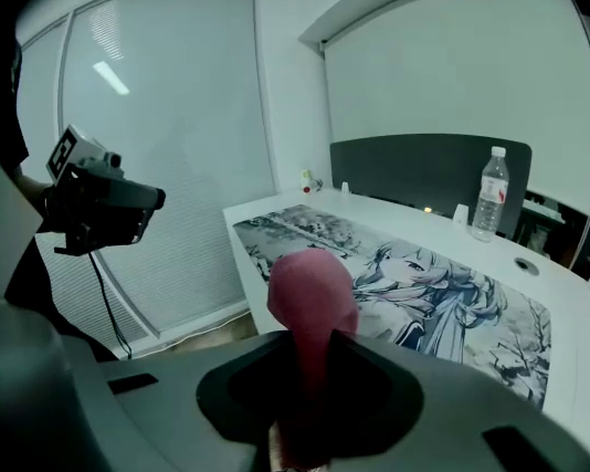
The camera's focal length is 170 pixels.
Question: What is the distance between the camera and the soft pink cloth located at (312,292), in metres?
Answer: 0.105 metres

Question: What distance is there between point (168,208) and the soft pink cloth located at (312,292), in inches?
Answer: 41.0 inches

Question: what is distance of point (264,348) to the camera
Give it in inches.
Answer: 3.0 inches

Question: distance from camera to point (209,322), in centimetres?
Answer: 108.7 centimetres

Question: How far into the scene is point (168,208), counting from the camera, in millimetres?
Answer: 832 millimetres

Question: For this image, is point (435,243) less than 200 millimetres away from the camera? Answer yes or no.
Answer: no

